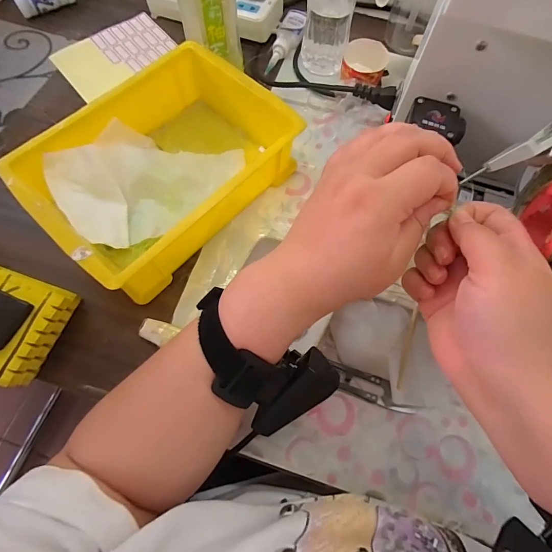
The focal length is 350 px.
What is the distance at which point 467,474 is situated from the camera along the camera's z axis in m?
0.312

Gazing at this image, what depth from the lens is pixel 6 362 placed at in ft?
0.996

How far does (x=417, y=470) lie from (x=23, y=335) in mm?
354

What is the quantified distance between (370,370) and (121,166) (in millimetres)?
317

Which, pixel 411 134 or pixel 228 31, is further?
pixel 228 31

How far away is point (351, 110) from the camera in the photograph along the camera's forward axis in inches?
16.96

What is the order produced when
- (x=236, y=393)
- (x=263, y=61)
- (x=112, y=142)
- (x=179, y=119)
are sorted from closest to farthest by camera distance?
(x=236, y=393) → (x=112, y=142) → (x=179, y=119) → (x=263, y=61)

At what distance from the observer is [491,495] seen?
0.305 metres

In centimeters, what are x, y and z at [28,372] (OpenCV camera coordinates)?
(-21.3, 8.1, 31.9)

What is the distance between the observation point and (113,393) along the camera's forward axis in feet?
0.895

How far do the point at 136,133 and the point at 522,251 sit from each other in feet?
1.247

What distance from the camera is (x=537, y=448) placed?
0.181 meters

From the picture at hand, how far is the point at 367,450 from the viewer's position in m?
0.318

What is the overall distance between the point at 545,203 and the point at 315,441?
0.844 feet

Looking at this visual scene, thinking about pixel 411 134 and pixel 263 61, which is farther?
pixel 263 61

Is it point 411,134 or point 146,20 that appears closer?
point 411,134

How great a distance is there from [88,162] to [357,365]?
33.0 centimetres

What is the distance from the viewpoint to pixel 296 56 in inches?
18.14

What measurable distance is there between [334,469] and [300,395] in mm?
94

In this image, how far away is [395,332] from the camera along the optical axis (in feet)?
1.059

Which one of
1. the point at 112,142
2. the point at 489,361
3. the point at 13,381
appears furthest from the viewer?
the point at 112,142

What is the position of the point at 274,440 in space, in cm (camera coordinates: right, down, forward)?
(-0.1, 14.0, 31.9)

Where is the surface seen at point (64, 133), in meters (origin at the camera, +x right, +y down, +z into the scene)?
(-0.207, -0.142, 0.342)
